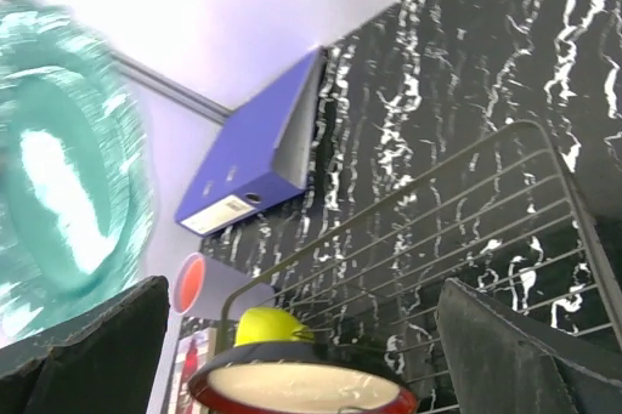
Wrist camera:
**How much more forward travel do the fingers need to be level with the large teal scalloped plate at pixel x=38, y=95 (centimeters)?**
14.1

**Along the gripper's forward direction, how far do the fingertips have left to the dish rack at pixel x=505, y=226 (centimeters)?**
20.2

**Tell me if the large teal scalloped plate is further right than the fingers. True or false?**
False

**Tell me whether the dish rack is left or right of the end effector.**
right

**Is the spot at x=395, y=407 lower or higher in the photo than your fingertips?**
Lower

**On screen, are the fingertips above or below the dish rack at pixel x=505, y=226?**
Below

